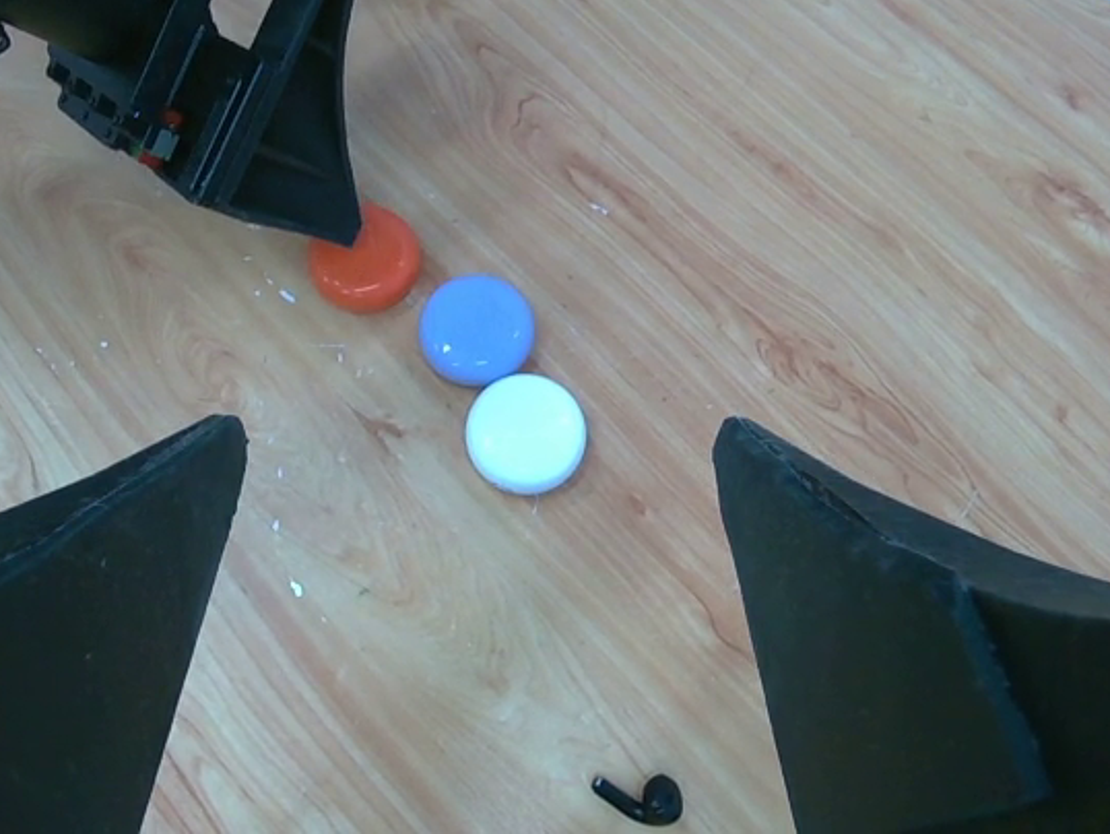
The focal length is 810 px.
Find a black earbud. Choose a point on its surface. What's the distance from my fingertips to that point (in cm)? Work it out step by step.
Where the fingertips would meet: at (476, 439), depth ≈ 14.9 cm
Black earbud: at (657, 802), depth ≈ 28.7 cm
Ahead = object depth − fingertip depth = 28.7 − 14.9 = 13.8 cm
Right of the fingertips ≈ 5.9 cm
Down from the fingertips ≈ 15.0 cm
Total distance = √(ahead² + right² + down²) = √(13.8² + 5.9² + 15.0²) = 21.2 cm
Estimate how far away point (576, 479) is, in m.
0.338
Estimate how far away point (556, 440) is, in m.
0.323
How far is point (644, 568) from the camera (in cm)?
32.6
